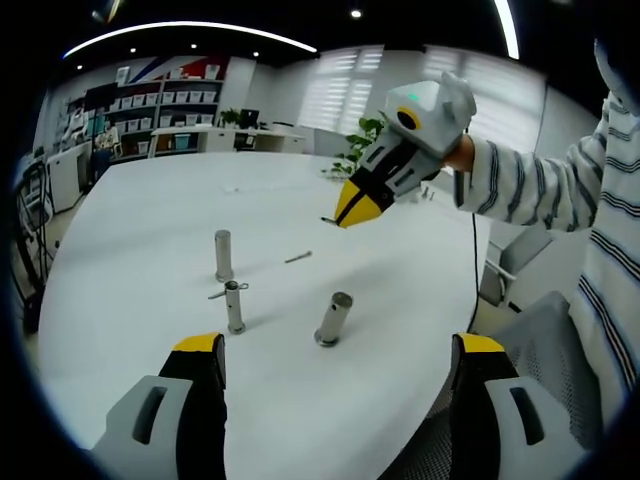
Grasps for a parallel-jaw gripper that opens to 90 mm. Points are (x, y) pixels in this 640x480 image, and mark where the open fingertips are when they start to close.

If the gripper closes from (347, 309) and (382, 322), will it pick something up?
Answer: No

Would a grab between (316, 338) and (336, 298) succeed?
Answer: Yes

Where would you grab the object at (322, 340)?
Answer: [[314, 312], [353, 328]]

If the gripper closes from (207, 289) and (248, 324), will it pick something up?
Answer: Yes

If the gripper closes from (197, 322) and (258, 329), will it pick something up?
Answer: No

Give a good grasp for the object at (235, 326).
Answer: [[198, 304], [266, 307]]

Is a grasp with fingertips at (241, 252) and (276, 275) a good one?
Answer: No

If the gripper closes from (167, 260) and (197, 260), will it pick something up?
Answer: No

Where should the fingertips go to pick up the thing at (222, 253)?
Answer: [[207, 256], [239, 254]]

